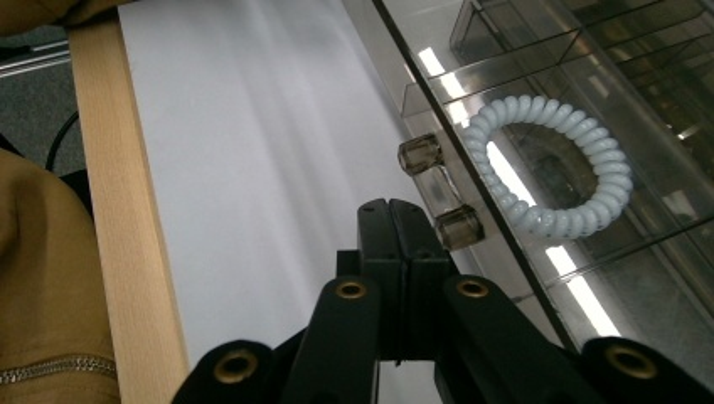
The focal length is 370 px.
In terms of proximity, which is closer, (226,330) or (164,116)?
(226,330)

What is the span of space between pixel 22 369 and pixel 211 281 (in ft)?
0.354

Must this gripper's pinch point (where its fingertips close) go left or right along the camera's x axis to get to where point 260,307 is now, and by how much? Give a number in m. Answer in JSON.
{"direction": "left", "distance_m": 0.053}

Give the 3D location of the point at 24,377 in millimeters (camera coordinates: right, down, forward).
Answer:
(-163, 86, 179)

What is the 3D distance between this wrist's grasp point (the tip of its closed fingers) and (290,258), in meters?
0.079

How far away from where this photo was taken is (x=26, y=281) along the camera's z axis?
0.663 ft

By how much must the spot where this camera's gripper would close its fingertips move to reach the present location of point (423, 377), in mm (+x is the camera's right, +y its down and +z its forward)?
(21, 69, 48)

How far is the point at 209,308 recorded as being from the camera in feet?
0.550

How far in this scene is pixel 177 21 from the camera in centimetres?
23.3

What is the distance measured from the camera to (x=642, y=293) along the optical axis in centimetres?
15.9

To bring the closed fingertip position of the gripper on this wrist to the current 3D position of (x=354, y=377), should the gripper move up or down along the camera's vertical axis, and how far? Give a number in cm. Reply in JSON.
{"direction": "down", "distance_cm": 1.6}

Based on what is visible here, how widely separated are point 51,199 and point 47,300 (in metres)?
0.067

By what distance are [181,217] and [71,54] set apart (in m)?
0.159

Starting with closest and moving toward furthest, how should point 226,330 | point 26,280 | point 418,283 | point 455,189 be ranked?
point 418,283 < point 455,189 < point 226,330 < point 26,280

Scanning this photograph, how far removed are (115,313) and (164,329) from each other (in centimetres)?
2.7

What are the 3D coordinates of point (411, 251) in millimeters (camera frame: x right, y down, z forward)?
(12, 11, 79)

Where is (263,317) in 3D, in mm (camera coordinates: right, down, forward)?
(-42, 52, 167)

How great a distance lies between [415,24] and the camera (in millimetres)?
242

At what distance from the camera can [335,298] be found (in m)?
0.068

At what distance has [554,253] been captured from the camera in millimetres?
179

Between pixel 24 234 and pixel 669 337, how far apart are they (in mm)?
331

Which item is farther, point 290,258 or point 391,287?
point 290,258

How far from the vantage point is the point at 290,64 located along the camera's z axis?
224mm

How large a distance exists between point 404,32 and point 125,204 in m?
0.200

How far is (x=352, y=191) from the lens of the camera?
193 mm

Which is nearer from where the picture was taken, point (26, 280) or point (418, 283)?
point (418, 283)

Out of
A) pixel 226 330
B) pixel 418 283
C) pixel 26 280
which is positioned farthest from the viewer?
pixel 26 280
